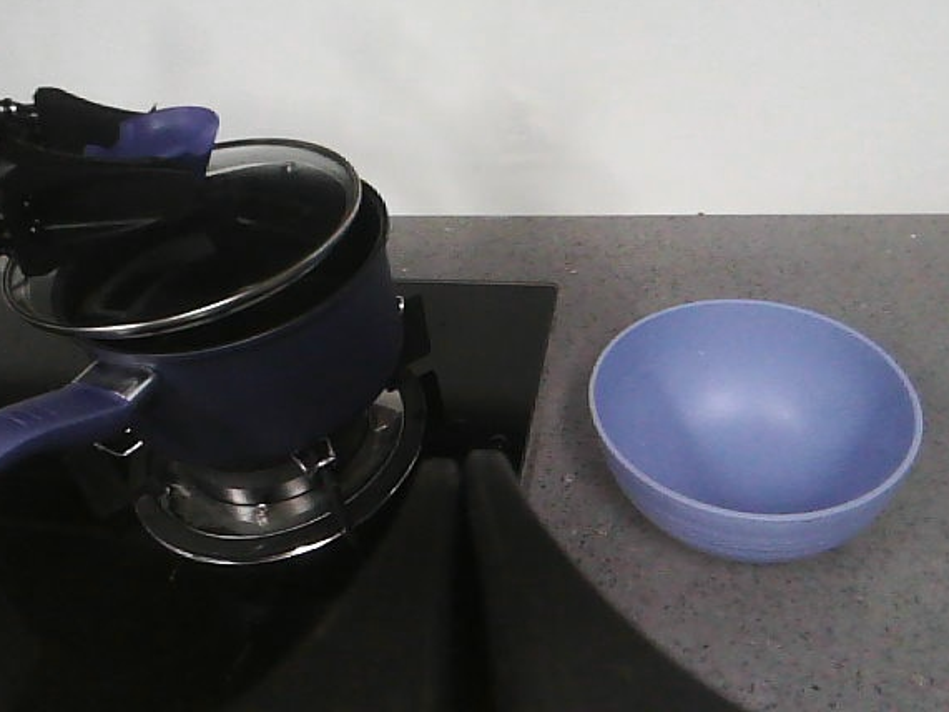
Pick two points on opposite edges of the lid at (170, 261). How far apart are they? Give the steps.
True size ≈ 16.1 cm
Edges: (50, 329), (346, 163)
Apparent size = √((346 - 50)² + (329 - 163)²) = 339 px
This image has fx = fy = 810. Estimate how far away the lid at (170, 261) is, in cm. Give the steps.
Depth = focal length · true size / apparent size = 810 · 16.1 / 339 = 38.5 cm
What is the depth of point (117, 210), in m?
0.36
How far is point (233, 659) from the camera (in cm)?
39.0
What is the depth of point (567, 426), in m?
0.49
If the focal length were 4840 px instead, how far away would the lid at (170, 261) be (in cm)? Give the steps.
Depth = focal length · true size / apparent size = 4840 · 16.1 / 339 = 229.9 cm
